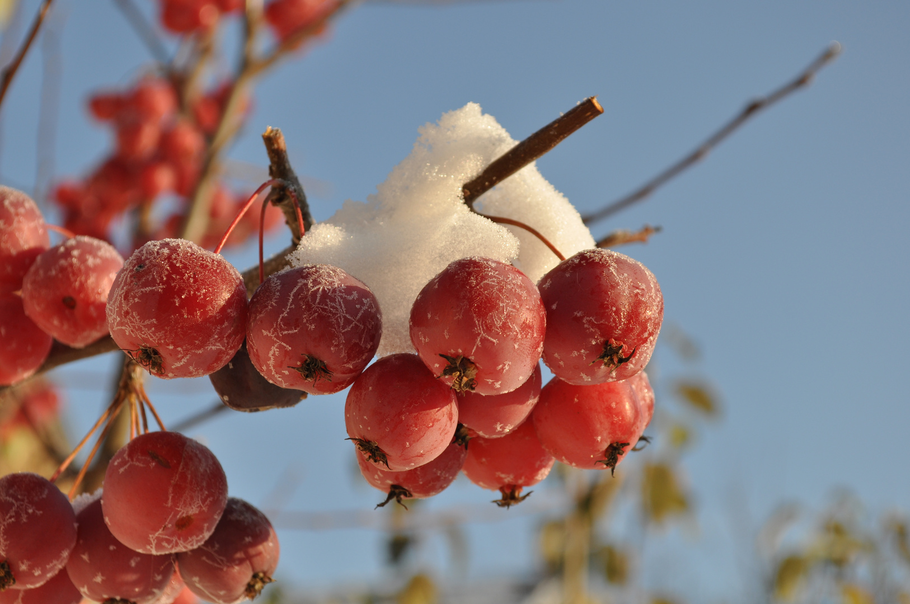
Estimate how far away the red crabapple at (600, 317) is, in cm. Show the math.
Endpoints: (600, 249), (600, 383)
Real size: about 2.3 cm
Apparent size = 383 - 249 = 134 px
Focal length: about 2490 px
Distance from the camera = focal length * real size / apparent size = 2490 * 2.3 / 134 = 42.7 cm
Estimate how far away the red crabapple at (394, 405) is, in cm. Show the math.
Endpoints: (401, 353), (401, 471)
Real size: about 2.0 cm
Apparent size = 471 - 353 = 118 px
Distance from the camera = focal length * real size / apparent size = 2490 * 2.0 / 118 = 42.2 cm
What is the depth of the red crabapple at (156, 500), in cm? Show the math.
Endpoints: (102, 495), (227, 494)
Real size: about 2.2 cm
Apparent size = sqrt((227 - 102)^2 + (495 - 494)^2) = 125 px
Distance from the camera = focal length * real size / apparent size = 2490 * 2.2 / 125 = 43.8 cm
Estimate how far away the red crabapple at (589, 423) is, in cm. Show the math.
Endpoints: (532, 422), (645, 422)
Real size: about 2.0 cm
Apparent size = 645 - 532 = 113 px
Distance from the camera = focal length * real size / apparent size = 2490 * 2.0 / 113 = 44.1 cm
